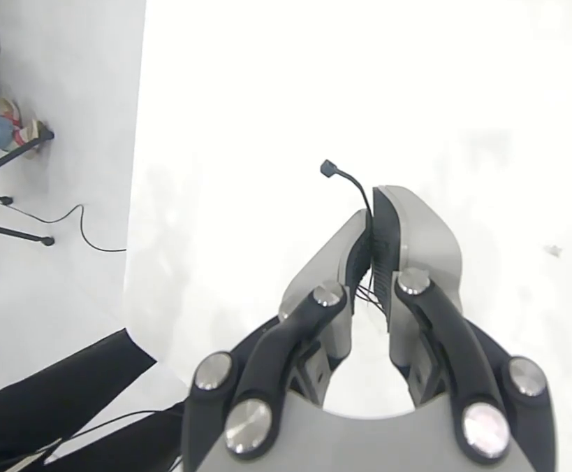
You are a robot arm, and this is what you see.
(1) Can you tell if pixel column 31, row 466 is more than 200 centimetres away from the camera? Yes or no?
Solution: No.
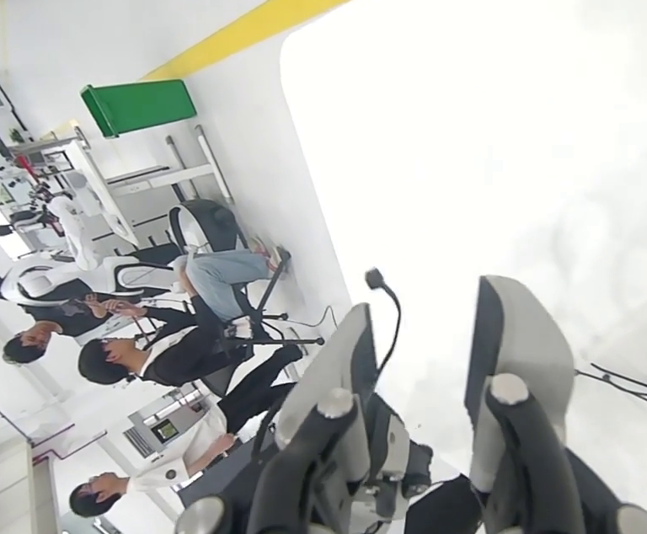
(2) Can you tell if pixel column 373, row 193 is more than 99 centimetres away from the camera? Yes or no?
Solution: No.
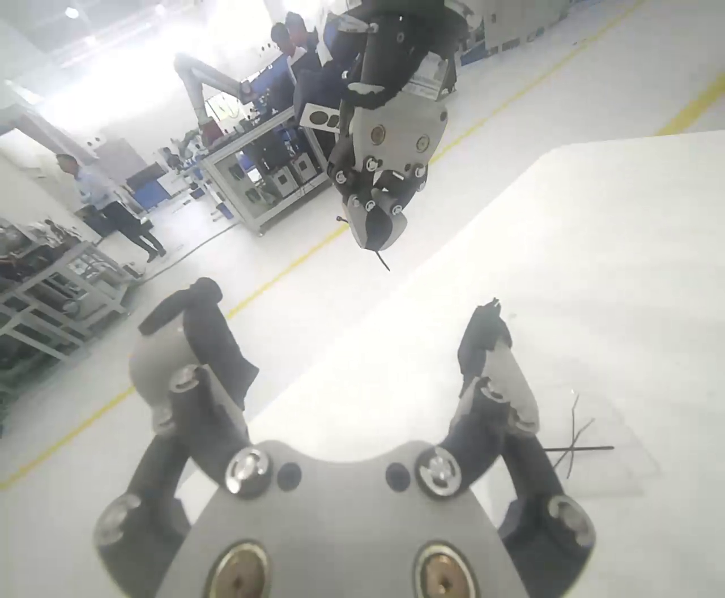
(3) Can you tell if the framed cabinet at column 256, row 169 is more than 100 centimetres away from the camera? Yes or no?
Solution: Yes.
